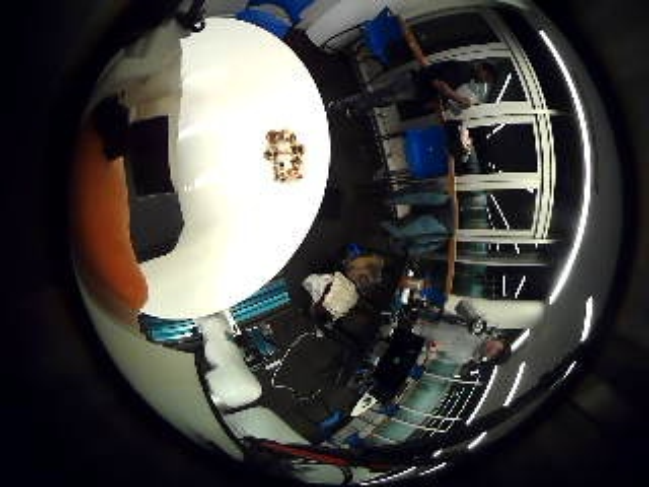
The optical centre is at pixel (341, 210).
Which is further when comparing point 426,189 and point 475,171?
point 475,171

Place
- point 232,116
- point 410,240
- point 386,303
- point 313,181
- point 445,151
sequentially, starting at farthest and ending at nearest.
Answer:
1. point 410,240
2. point 445,151
3. point 386,303
4. point 313,181
5. point 232,116

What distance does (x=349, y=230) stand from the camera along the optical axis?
1769 millimetres

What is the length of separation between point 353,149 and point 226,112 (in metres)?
1.692

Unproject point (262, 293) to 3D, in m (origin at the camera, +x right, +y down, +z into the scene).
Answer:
(-0.294, 0.311, 0.455)

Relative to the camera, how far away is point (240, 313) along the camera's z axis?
14.92 inches

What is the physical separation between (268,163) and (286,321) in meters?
1.407

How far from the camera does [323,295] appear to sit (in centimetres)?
115.1

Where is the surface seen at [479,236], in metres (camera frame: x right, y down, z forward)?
(2.391, 0.534, 2.089)

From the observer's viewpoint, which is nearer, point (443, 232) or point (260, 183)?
point (260, 183)

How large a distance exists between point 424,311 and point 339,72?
301.9 cm

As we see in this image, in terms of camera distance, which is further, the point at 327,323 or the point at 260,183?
the point at 327,323

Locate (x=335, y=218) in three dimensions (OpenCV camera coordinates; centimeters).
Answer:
(-7.9, 10.3, 132.6)

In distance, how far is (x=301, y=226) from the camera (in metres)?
0.516

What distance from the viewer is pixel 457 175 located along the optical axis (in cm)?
203.2

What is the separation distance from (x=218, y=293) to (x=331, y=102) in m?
2.036

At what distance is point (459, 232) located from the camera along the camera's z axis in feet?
7.669

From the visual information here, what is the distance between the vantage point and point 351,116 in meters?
1.894

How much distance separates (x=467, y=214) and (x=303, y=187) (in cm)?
305.0

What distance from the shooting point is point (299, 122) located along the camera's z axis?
0.510 m

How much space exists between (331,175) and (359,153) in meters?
0.643

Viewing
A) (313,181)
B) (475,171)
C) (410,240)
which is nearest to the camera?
(313,181)

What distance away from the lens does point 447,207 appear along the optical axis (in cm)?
124.8
